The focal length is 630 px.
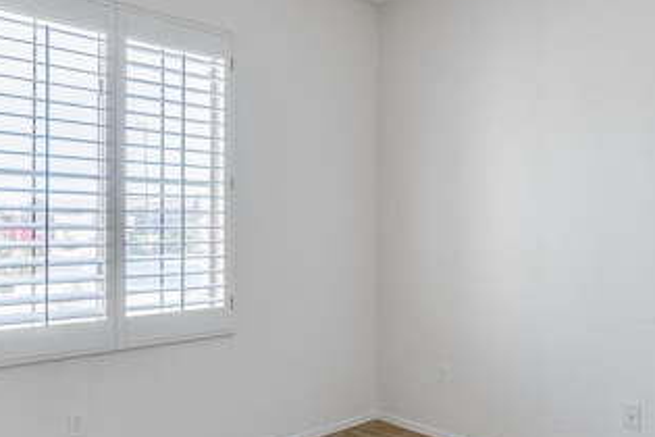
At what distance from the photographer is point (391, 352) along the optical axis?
415 cm

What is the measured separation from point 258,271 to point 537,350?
1599 millimetres

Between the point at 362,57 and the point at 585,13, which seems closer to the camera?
the point at 585,13

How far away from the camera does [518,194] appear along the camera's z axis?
3442 millimetres

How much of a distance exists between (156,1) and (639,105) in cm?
240

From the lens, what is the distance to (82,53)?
2834 mm

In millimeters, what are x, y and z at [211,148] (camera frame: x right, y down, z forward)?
(-608, -366, 3336)

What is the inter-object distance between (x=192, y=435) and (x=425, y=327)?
1.55 meters

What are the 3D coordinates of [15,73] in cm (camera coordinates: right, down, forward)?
(-128, -59, 265)

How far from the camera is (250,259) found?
11.6 ft

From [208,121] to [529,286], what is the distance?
6.36 feet

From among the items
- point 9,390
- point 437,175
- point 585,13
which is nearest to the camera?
point 9,390

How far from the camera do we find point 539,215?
3343mm

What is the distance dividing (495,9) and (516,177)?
97 centimetres

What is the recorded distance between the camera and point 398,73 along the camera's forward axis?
4.13 m

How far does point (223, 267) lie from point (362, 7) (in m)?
2.00

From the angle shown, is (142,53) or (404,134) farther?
(404,134)

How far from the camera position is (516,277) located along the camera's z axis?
3.44 meters

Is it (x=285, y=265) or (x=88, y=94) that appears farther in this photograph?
(x=285, y=265)

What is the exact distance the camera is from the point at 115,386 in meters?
3.00

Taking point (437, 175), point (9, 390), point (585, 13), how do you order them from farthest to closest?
point (437, 175)
point (585, 13)
point (9, 390)

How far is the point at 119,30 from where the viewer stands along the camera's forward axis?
297 centimetres

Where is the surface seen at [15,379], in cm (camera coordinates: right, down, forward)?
(-131, 68, 269)
